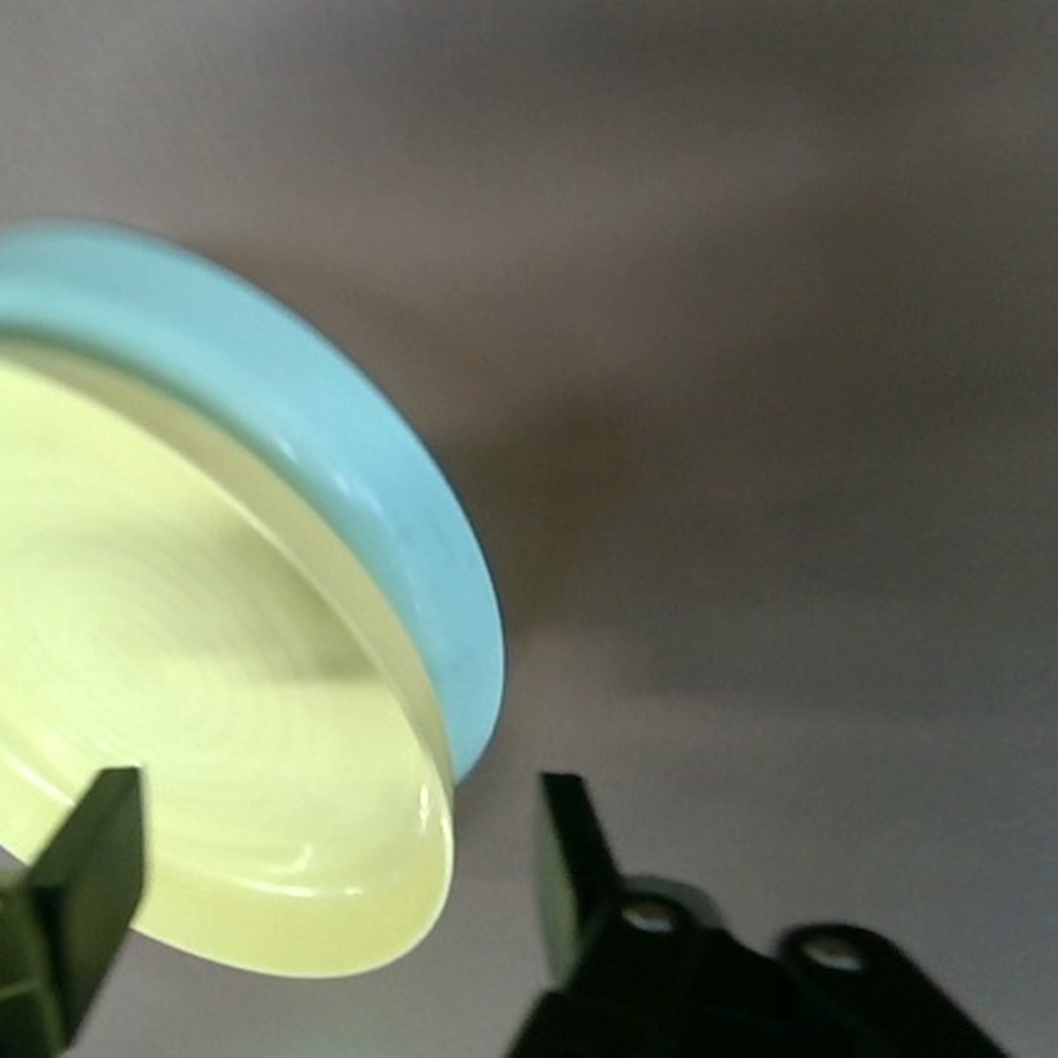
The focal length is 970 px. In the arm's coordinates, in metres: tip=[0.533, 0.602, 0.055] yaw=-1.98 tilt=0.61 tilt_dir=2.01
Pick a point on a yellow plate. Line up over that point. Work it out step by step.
Yellow plate: pixel (58, 583)
Going straight down, the gripper lands at: (425, 682)
Offset right in the picture ≈ -0.105 m
Offset up in the picture ≈ -0.017 m (measured parallel to the ground, though from here the point appears above the landing spot)
Picture right, in the arm's axes = (cos(yaw), sin(yaw)) = (cos(-1.98), sin(-1.98)) = (-0.398, -0.917)
Picture up, in the arm's axes = (-sin(yaw), cos(yaw)) = (0.917, -0.398)
Move = offset right × picture right + offset up × picture up = -0.105 × (-0.398, -0.917) + (-0.017) × (0.917, -0.398) = (0.026, 0.103) m
New position = tip + move = (0.533, 0.602) + (0.026, 0.103) = (0.559, 0.705) m
Distance to move = √(0.026² + 0.103²) = 0.106 m
Lined up to begin with (within 0.02 m)? 0.106 ≥ 0.02, so no
